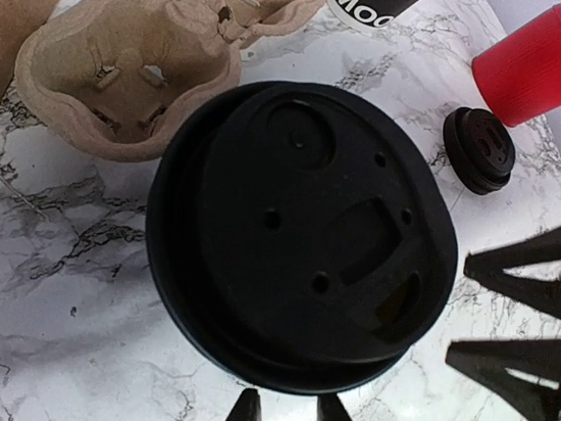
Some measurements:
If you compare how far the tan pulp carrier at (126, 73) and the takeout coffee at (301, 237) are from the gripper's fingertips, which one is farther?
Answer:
The tan pulp carrier.
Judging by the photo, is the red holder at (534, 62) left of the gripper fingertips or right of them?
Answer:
Right.
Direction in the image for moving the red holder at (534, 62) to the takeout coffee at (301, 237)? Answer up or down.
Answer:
Down.
